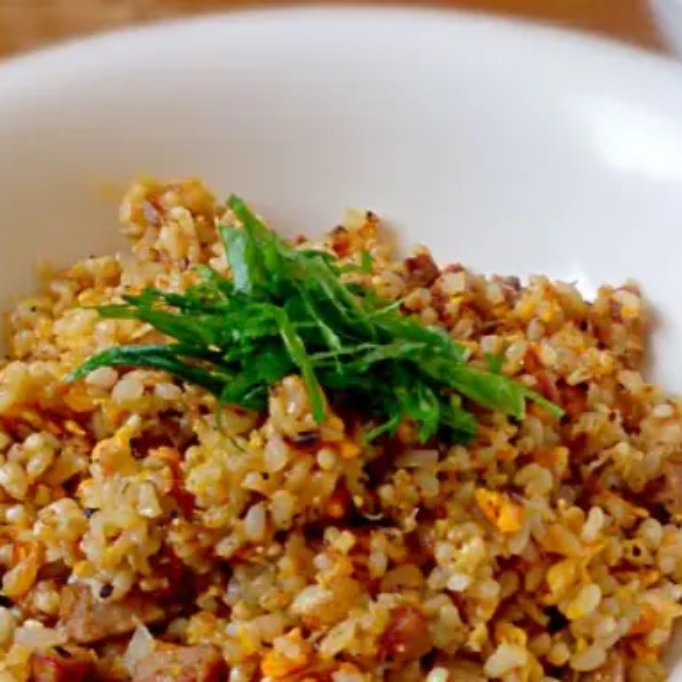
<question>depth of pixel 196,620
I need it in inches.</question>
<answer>13 inches</answer>
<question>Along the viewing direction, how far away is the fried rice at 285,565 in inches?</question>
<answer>13 inches</answer>
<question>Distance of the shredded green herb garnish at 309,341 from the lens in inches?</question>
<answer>14 inches</answer>
